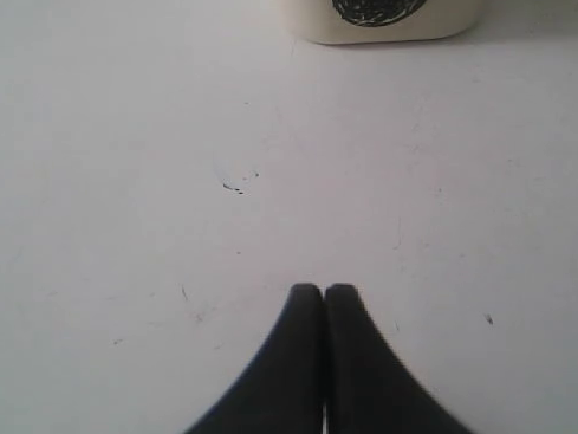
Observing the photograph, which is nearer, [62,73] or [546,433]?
[546,433]

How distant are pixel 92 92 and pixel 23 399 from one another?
21.9 centimetres

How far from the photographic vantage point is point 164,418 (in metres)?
0.24

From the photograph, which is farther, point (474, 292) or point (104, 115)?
point (104, 115)

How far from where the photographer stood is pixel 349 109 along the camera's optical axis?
0.37m

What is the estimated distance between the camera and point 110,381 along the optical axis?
25.1cm

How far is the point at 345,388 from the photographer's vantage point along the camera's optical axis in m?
0.08

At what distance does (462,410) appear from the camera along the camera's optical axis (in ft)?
0.76

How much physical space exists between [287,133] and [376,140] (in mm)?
55

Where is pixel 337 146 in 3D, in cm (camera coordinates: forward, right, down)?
(34.4, 2.9, -4.2)

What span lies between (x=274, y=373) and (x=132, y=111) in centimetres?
32.6

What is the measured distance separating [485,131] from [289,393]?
299 mm

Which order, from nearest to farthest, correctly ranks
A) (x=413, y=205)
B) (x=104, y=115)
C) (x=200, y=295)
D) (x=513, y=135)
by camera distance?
(x=200, y=295) < (x=413, y=205) < (x=513, y=135) < (x=104, y=115)

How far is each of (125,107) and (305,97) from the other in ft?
0.39

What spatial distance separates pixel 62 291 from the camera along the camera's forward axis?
28.5cm

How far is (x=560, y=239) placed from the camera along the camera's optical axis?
0.935 feet

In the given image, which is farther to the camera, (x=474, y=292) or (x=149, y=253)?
(x=149, y=253)

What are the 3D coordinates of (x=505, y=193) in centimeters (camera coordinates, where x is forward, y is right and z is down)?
(30.9, 11.6, -1.3)

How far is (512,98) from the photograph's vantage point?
364 mm

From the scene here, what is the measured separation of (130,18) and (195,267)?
270 millimetres

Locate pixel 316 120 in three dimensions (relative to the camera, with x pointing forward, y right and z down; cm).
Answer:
(36.3, 1.7, -6.1)

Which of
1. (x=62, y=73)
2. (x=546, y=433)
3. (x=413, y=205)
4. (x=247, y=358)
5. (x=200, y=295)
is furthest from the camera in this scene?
(x=62, y=73)

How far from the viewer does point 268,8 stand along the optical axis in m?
0.46
